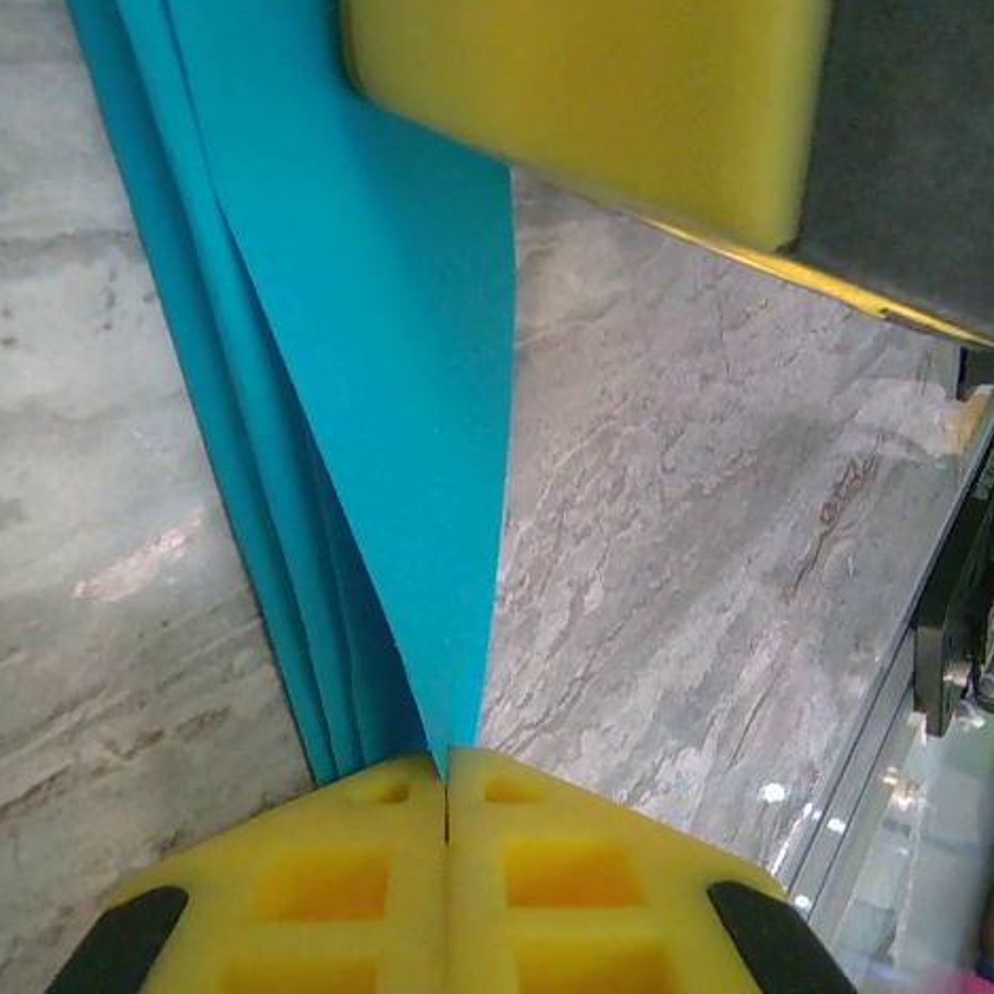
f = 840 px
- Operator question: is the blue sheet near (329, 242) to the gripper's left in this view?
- Yes
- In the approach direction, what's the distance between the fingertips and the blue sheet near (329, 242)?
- 0.8cm
